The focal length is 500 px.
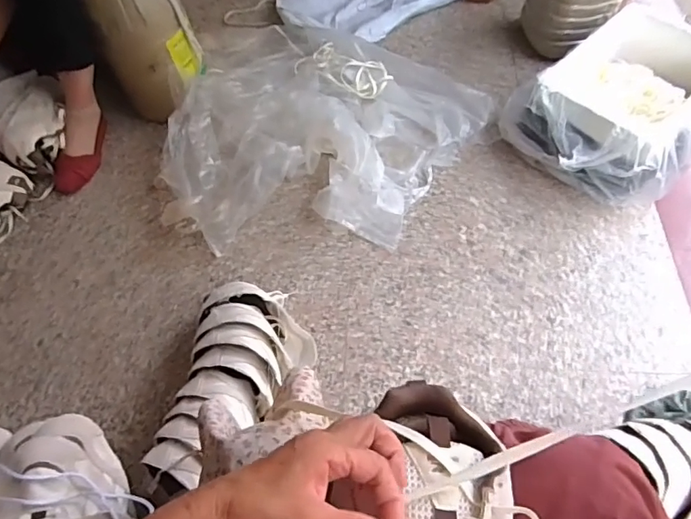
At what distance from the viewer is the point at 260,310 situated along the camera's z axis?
2.784ft

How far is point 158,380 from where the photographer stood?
867 mm

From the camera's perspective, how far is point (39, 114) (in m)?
1.04

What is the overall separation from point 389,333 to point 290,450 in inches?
23.00

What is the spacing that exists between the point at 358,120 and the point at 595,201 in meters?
0.53

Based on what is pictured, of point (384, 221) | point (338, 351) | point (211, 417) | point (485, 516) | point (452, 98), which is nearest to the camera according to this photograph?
point (485, 516)

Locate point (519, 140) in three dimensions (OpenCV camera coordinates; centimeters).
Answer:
(37.4, -25.5, 107.3)

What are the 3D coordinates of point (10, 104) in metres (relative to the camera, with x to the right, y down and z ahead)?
(-0.688, -0.317, 1.025)

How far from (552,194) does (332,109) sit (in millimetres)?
489

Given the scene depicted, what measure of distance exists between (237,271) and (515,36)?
943mm

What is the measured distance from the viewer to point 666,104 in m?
0.99

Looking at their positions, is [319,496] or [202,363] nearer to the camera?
[319,496]

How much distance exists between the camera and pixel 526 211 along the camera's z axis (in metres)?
1.01

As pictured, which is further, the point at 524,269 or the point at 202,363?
the point at 524,269

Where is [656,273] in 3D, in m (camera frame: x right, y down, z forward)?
(0.579, 0.026, 0.929)

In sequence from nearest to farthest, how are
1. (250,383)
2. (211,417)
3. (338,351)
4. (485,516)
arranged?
1. (485,516)
2. (211,417)
3. (250,383)
4. (338,351)

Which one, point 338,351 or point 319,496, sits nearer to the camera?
point 319,496

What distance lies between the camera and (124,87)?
1.16 metres

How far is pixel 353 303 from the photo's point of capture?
927 millimetres

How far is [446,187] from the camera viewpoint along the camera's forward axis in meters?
1.05

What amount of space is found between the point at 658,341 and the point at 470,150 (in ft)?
1.73

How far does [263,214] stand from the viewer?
1.04 meters

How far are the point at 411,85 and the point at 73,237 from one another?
820 mm
